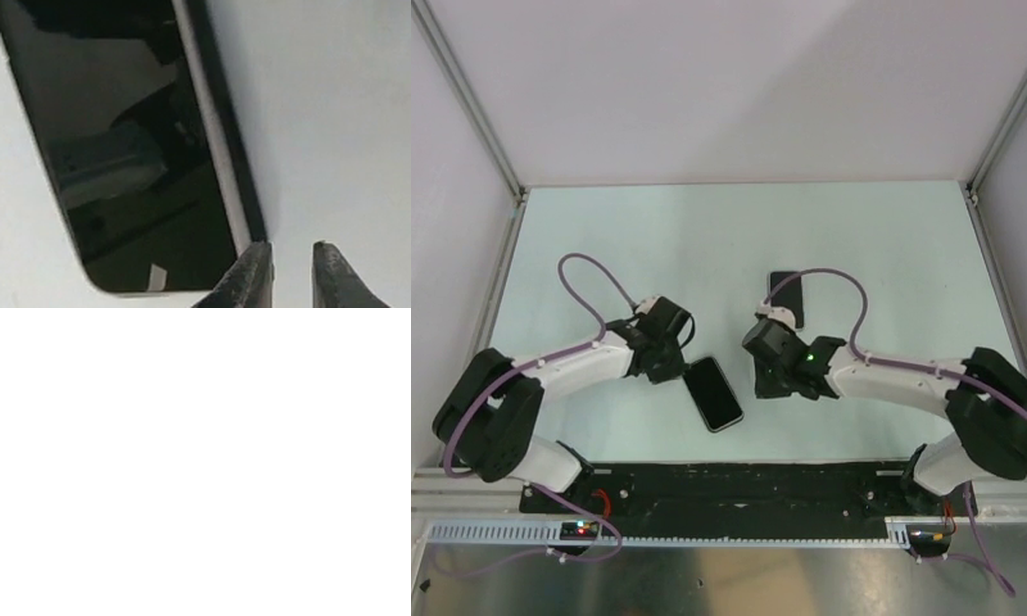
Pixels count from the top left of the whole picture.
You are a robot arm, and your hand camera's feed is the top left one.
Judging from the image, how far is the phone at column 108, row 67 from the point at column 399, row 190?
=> About 10.5 cm
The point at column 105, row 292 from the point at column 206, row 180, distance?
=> About 7.1 cm
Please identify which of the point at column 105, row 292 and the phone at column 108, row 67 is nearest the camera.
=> The phone at column 108, row 67
